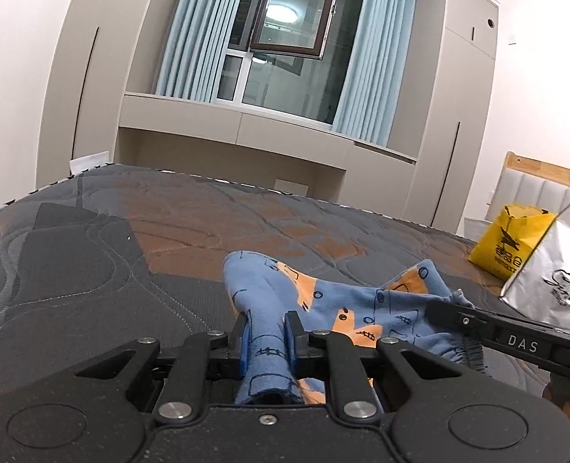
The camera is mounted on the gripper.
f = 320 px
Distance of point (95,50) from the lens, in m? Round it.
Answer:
Roughly 1.4 m.
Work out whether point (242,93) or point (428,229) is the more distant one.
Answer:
Point (242,93).
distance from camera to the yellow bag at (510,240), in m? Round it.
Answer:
Roughly 0.8 m.
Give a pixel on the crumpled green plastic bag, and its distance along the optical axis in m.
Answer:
I can't answer that: there isn't a crumpled green plastic bag in the photo.
